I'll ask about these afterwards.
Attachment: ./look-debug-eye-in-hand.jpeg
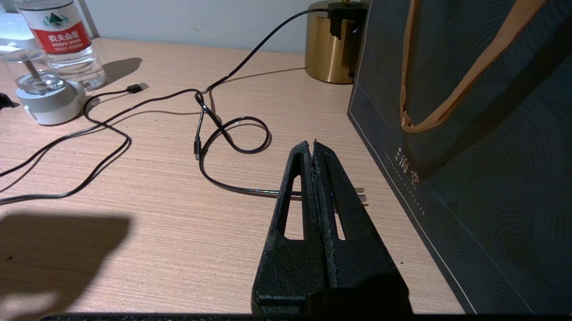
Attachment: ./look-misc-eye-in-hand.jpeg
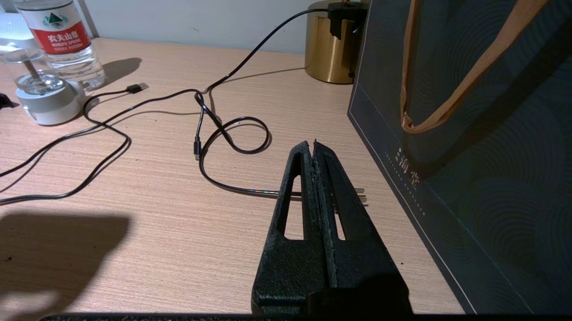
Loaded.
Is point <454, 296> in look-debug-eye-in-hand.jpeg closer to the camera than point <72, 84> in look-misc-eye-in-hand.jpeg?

Yes.

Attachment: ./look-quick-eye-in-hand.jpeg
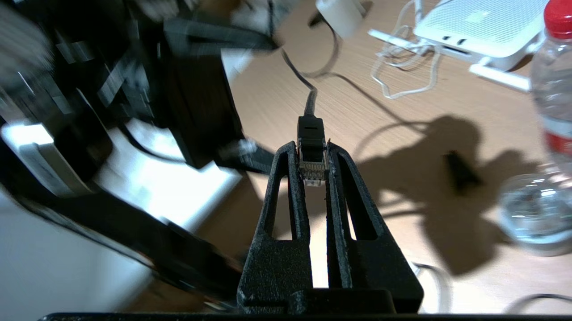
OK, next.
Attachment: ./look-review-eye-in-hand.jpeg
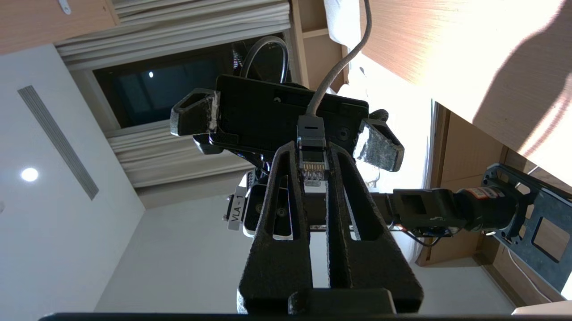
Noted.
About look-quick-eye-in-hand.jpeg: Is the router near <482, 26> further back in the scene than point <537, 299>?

Yes.

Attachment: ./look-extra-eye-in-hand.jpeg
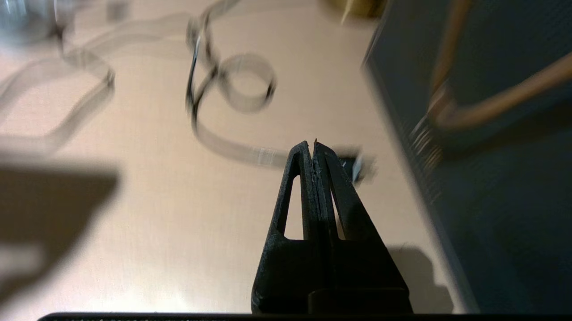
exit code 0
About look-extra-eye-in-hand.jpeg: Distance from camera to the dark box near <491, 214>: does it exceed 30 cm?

No.

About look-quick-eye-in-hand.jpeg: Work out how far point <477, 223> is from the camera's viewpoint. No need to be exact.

34 cm.

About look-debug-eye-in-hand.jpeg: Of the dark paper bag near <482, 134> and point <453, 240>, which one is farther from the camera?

Point <453, 240>.

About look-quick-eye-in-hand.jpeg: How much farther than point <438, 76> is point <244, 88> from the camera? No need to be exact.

54 cm.

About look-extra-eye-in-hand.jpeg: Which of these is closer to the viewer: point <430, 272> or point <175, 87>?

Point <430, 272>.

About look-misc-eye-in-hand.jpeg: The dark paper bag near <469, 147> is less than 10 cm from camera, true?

No.

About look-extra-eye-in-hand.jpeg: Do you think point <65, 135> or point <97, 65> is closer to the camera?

Point <65, 135>.

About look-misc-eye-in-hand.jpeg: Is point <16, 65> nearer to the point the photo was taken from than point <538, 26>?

No.

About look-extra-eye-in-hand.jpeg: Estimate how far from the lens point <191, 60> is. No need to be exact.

35 cm.

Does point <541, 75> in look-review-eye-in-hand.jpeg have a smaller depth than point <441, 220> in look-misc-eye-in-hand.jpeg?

No.

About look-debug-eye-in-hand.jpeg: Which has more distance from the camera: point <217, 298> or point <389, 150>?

Point <389, 150>.

